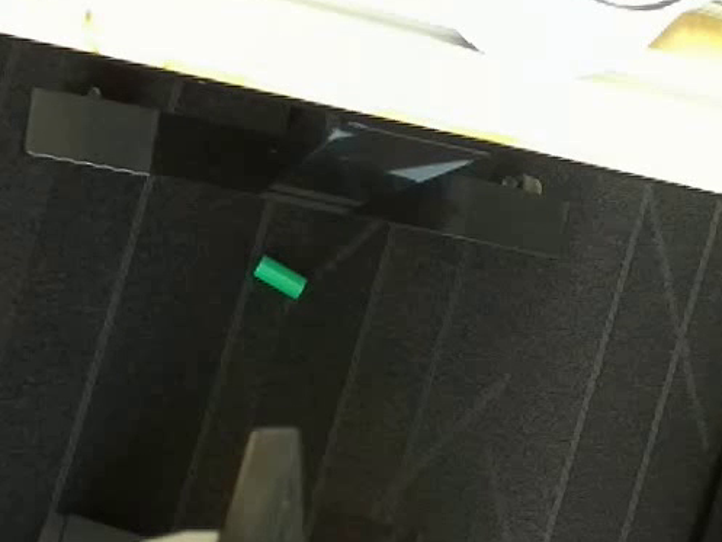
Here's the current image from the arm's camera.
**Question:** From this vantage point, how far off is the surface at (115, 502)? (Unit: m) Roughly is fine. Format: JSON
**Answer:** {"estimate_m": 1.3}

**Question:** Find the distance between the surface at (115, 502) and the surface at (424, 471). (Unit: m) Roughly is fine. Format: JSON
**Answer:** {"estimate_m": 0.4}

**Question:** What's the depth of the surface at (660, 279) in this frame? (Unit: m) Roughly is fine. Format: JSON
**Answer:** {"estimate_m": 1.5}

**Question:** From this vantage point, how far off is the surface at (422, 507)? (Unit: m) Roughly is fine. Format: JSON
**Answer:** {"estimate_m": 1.4}

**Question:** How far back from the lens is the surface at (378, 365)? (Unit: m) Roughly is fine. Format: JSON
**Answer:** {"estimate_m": 1.4}

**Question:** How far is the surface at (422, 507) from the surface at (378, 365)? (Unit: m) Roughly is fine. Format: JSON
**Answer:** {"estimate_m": 0.2}

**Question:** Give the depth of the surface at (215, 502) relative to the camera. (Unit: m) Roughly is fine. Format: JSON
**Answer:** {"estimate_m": 1.3}

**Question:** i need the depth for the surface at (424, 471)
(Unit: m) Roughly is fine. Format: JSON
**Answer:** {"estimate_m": 1.4}

